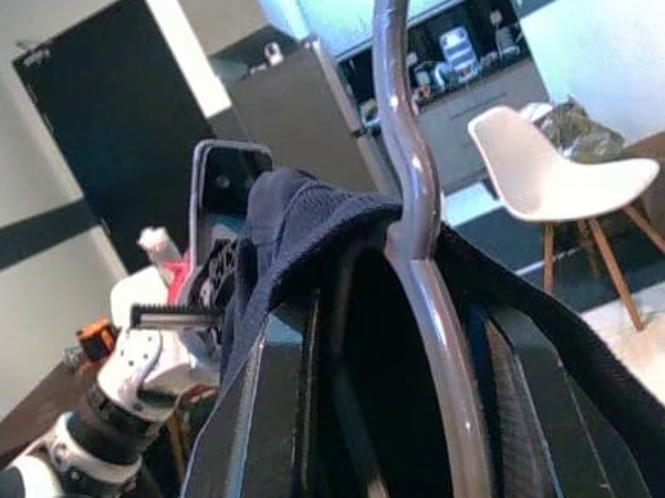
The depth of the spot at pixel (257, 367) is 7.9 centimetres.
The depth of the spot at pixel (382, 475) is 10.1 centimetres.
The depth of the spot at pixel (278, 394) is 7.5 centimetres.
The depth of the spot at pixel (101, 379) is 38.5 centimetres.
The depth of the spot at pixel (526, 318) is 8.5 centimetres.
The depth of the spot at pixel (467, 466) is 7.8 centimetres.
